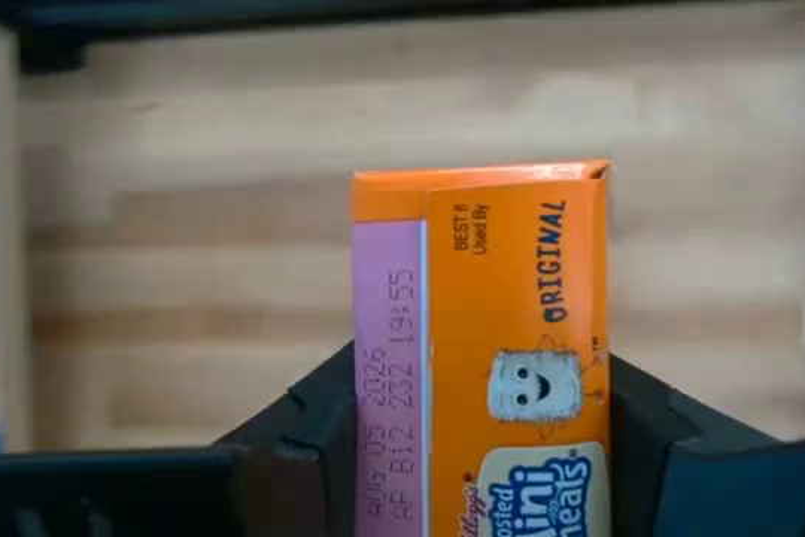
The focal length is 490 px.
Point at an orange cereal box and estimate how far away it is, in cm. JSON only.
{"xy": [482, 343], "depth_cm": 7.1}
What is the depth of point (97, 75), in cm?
23.2
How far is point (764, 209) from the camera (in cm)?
19.7
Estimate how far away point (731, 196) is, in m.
0.20
